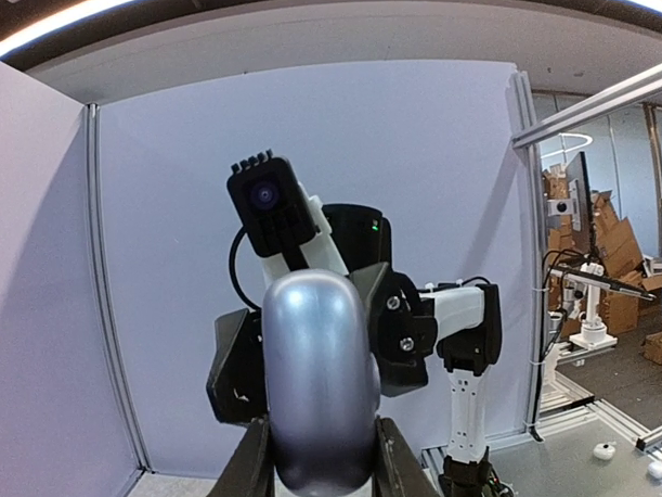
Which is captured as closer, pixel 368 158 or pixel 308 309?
pixel 308 309

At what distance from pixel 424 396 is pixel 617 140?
4.637 m

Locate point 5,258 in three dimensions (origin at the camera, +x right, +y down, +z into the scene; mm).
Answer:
(-572, 20, 475)

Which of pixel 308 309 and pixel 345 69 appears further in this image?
pixel 345 69

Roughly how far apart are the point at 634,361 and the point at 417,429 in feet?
9.580

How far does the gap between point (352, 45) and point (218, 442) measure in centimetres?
271.1

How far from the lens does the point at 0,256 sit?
461 millimetres

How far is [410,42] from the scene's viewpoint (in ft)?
8.347

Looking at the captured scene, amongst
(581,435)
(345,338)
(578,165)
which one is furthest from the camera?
(581,435)

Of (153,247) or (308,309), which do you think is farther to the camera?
(153,247)

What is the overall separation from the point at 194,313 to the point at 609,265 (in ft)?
13.578

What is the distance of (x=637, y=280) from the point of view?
308.1 centimetres

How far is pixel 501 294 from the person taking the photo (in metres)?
0.778

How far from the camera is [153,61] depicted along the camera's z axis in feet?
7.697

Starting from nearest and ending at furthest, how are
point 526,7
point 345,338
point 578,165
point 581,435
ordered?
1. point 345,338
2. point 578,165
3. point 581,435
4. point 526,7

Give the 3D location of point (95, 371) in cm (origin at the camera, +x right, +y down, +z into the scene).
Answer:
(-54.7, 28.9, 71.0)

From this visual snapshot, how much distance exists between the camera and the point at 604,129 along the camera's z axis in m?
3.517

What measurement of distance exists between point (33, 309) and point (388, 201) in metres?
0.752

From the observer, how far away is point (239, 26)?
7.151 ft

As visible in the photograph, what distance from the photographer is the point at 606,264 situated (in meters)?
3.238

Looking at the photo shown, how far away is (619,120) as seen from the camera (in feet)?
11.535

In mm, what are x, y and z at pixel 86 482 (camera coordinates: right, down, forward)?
(-523, 506, 563)

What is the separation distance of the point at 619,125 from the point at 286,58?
410.2cm
